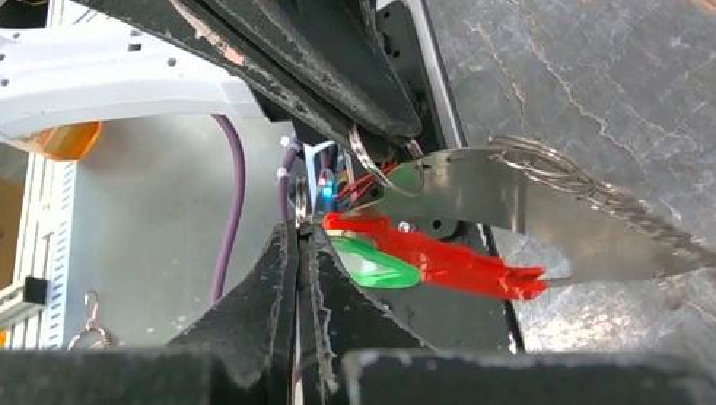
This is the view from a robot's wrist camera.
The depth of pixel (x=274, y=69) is 5.5 inches.
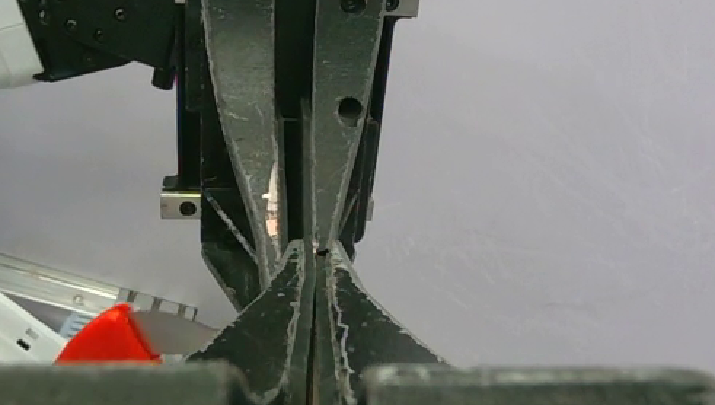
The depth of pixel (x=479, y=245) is 28.9 inches.
